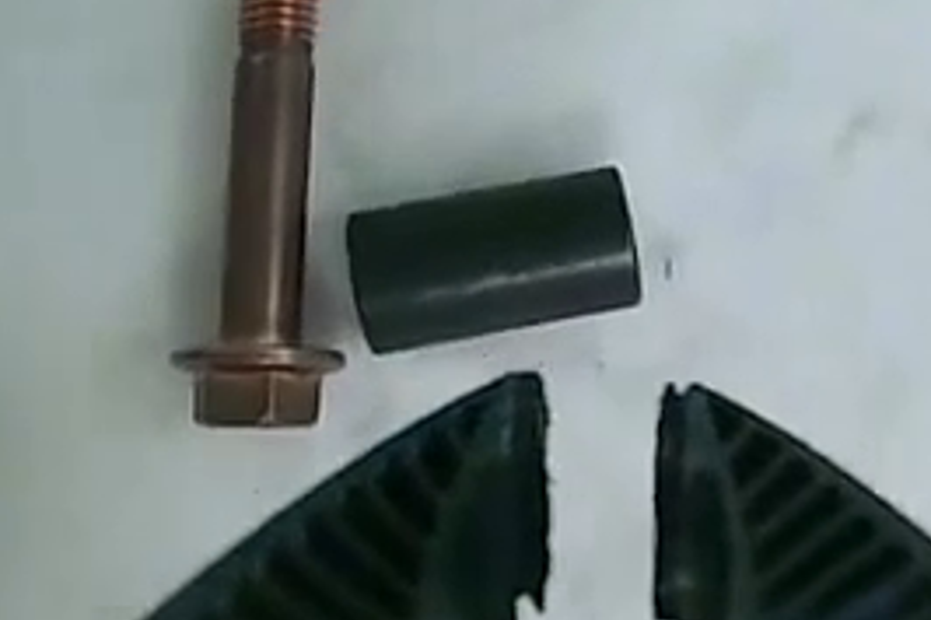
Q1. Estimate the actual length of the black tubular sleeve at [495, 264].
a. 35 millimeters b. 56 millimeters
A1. a.

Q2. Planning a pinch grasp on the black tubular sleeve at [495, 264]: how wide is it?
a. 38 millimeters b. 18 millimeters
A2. b.

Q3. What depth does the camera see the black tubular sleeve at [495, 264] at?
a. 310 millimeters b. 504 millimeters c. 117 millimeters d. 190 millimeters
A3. d.

